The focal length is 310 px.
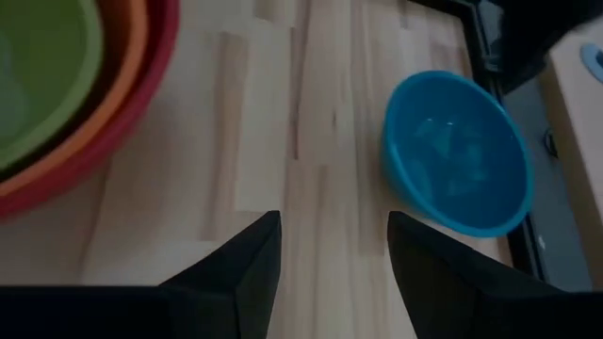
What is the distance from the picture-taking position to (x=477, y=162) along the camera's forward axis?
303mm

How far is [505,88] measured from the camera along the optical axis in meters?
0.403

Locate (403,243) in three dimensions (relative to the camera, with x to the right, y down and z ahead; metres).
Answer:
(0.030, 0.021, 0.090)

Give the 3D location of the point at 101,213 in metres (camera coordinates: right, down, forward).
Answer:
(-0.146, 0.031, 0.220)

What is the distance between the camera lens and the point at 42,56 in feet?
0.760

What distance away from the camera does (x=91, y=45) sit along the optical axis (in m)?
0.176

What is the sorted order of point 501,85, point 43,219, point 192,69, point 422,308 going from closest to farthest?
point 422,308
point 43,219
point 192,69
point 501,85

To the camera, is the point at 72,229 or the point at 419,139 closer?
the point at 72,229

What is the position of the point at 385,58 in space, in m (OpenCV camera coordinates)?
(0.102, -0.137, 0.371)

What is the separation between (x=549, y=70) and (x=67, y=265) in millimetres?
594

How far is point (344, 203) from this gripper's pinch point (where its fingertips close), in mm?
178

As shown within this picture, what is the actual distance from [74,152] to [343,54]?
28.9 cm

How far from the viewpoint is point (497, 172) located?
0.947ft

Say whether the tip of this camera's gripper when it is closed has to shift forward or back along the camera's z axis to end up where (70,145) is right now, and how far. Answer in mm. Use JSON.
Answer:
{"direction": "forward", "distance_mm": 30}

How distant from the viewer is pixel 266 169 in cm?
27.2

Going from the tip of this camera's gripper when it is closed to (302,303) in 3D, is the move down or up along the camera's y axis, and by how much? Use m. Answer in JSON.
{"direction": "down", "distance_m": 0.087}

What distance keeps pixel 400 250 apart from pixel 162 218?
0.195 meters

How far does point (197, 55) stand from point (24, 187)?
20.1 cm

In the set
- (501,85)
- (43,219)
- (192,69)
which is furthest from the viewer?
(501,85)

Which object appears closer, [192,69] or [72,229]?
[72,229]

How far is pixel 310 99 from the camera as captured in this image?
31.4cm

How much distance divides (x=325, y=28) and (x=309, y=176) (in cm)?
18.8

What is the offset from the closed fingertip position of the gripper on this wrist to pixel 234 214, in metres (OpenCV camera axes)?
(-0.066, 0.017, 0.141)

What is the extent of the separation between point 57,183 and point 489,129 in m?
0.338

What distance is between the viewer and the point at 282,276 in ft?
0.802

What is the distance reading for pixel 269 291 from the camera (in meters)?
0.088

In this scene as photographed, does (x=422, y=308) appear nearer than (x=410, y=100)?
Yes
